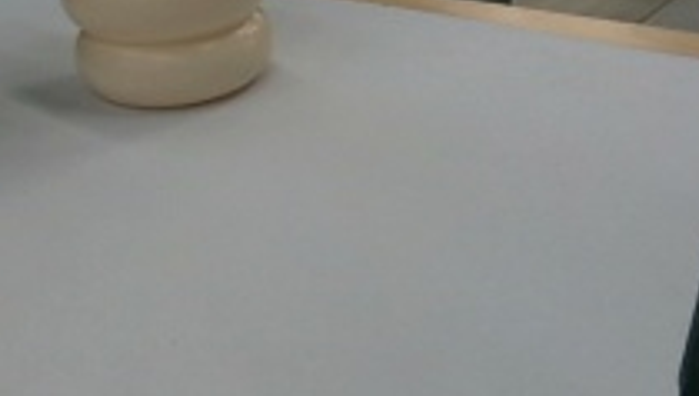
Between point x=267, y=214 and point x=407, y=361, the greater distance from the camera belongs to point x=267, y=214.
Measured from the camera, point x=311, y=151 is three hundred sixteen millimetres away.
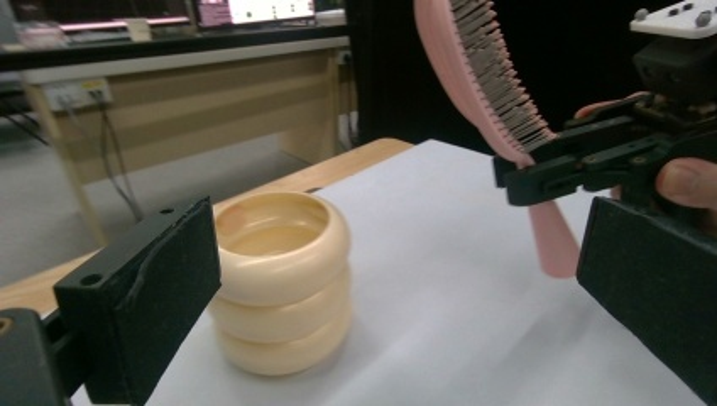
Between point x=154, y=27 and point x=425, y=76, the greater distance from the camera belongs to point x=154, y=27.
Measured from the camera, point x=367, y=134 is one thousand six hundred fifteen millimetres away.
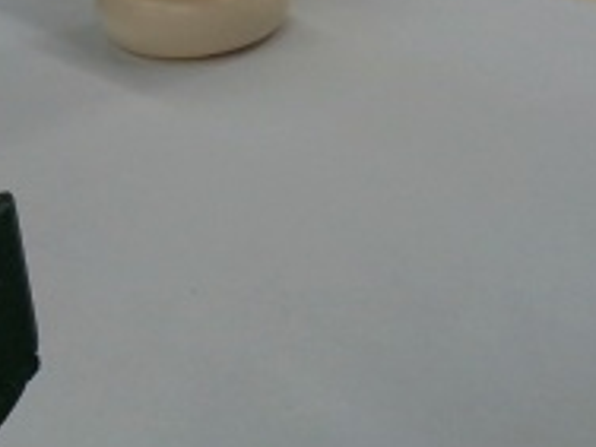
Between point x=179, y=1 and point x=397, y=239, the greater distance from the camera belongs to point x=179, y=1.
Measured from the camera, point x=404, y=179 is two hundred fifty-three millimetres away.
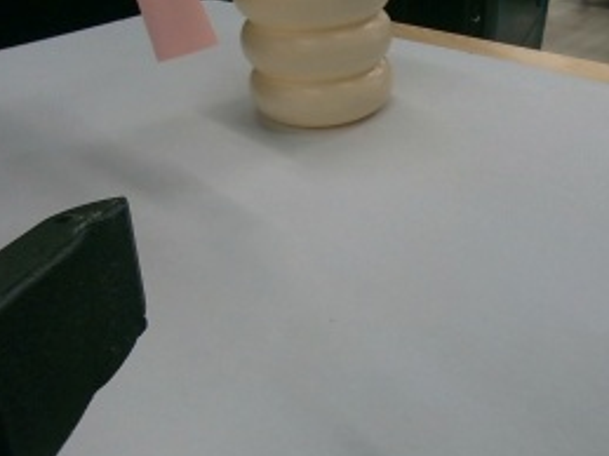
Between point x=337, y=149 and point x=403, y=412, the greater distance from the camera belongs to point x=337, y=149.
Measured from the camera, point x=304, y=389 is one hundred eighty-three millimetres away.
